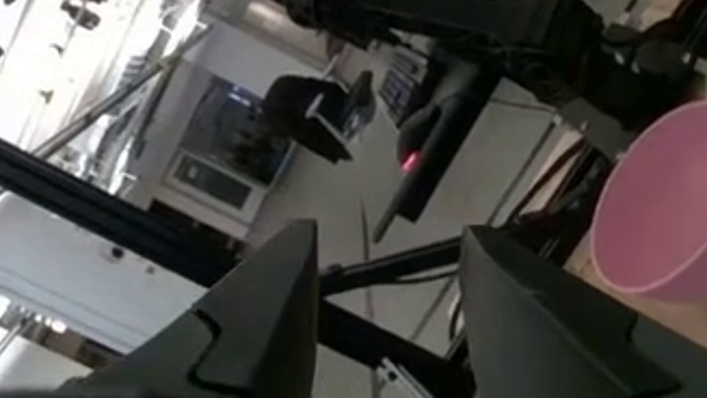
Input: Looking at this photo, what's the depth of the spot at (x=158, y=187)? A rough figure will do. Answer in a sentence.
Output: Relative to the camera, the spot at (x=158, y=187) sits at a depth of 4.93 meters.
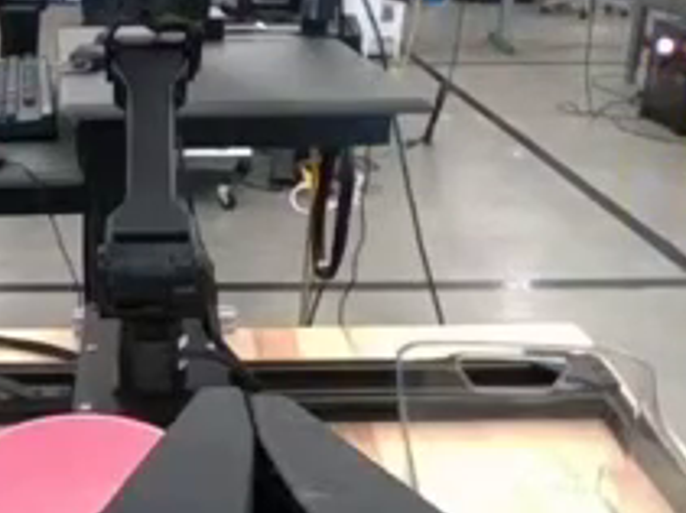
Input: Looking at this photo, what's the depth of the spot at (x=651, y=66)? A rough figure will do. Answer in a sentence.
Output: Relative to the camera, the spot at (x=651, y=66) sits at a depth of 5.03 meters.
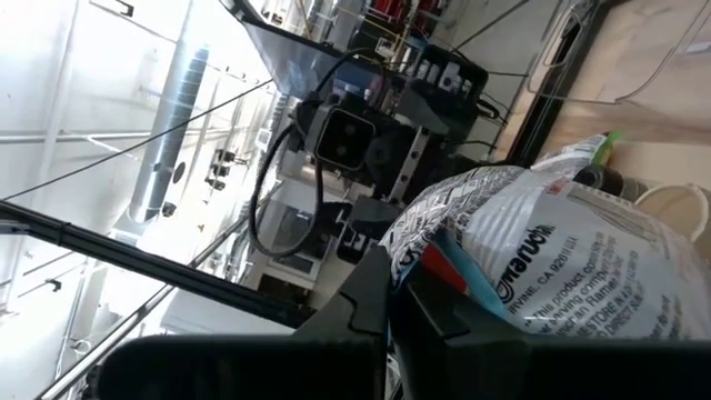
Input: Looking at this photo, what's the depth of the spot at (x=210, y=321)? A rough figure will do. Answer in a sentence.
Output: Relative to the camera, the spot at (x=210, y=321) sits at a depth of 4.08 meters.
